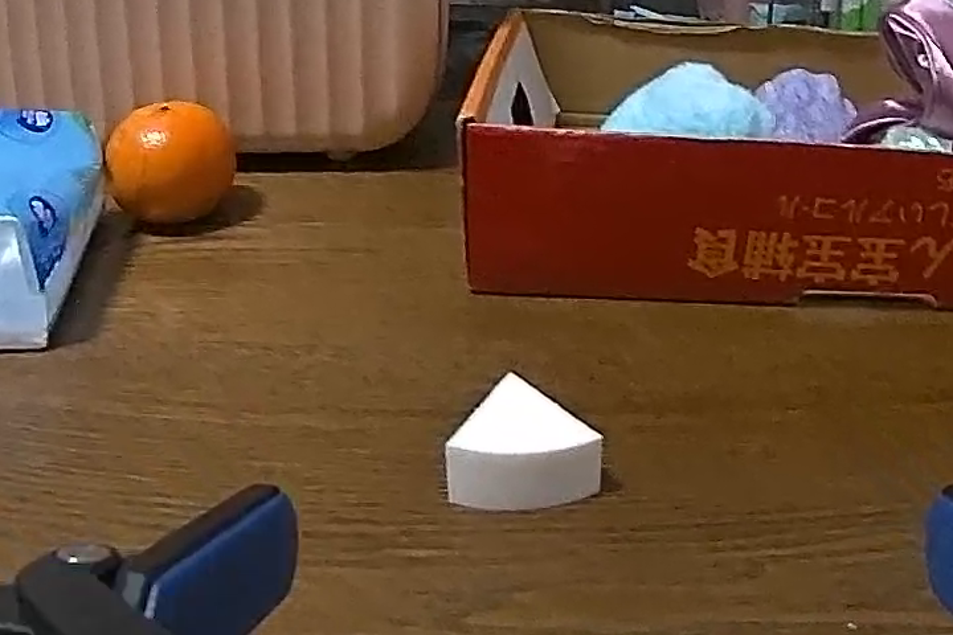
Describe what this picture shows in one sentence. A white wedge-shaped block sits on a brown wooden surface between two blue-padded gripper fingers, with an orange, a blue and white pack, a ribbed pale pink case and a red box of fluffy items behind it.
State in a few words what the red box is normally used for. Holding or storing things
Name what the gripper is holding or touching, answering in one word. Nothing
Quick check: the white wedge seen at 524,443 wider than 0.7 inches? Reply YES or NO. YES
